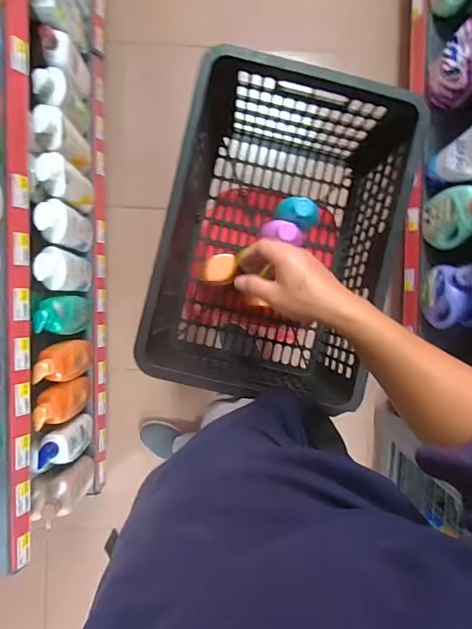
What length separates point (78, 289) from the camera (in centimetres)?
112.9

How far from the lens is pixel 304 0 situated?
5.178 feet

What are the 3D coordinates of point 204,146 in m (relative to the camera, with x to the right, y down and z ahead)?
(-0.065, -0.344, 0.866)

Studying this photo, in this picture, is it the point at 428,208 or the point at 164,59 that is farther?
the point at 164,59

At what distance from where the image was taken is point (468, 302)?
108.6 centimetres

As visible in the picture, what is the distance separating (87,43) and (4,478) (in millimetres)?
1105

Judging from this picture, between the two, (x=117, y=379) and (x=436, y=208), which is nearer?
(x=436, y=208)

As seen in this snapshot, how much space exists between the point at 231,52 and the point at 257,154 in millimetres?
286

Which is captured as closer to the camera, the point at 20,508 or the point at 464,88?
the point at 20,508

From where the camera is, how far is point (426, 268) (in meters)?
1.20

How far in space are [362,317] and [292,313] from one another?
0.234ft

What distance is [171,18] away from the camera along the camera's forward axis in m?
1.50

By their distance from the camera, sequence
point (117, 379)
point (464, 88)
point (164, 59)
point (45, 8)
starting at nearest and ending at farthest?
point (45, 8), point (464, 88), point (164, 59), point (117, 379)

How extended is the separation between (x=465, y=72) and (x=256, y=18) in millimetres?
878

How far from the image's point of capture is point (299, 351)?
89.8 cm

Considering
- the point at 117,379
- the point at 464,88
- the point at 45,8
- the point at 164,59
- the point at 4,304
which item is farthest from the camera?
the point at 117,379

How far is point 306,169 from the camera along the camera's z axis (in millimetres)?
892

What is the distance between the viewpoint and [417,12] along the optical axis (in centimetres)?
123.1

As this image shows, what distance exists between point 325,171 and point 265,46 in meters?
1.04

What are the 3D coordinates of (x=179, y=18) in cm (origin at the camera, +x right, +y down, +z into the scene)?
(-19.9, -105.1, 150.6)

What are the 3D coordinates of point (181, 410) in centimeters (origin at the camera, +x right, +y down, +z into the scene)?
(-18.8, 33.2, 146.1)

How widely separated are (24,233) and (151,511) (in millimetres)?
644

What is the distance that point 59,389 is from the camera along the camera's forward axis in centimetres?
104.3
